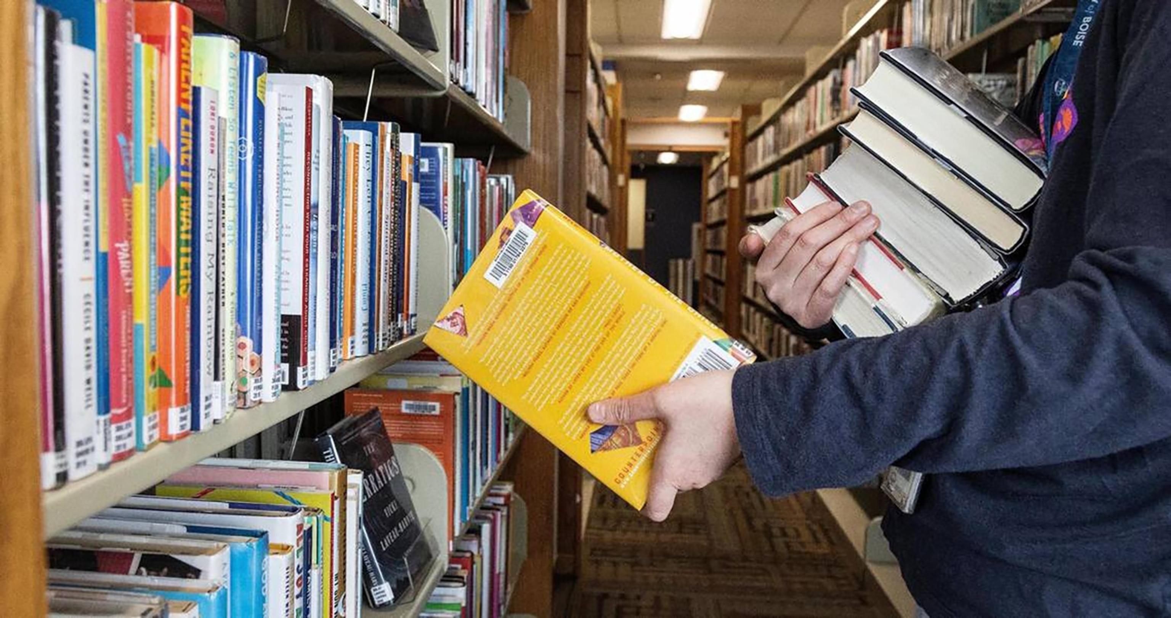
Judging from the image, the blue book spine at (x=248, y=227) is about 22 centimeters long.
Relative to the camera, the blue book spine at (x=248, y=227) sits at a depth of 72 centimeters.
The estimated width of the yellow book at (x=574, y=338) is 14 centimeters.
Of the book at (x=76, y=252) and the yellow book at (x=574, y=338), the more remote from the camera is the yellow book.
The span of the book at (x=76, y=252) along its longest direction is 22 centimeters.
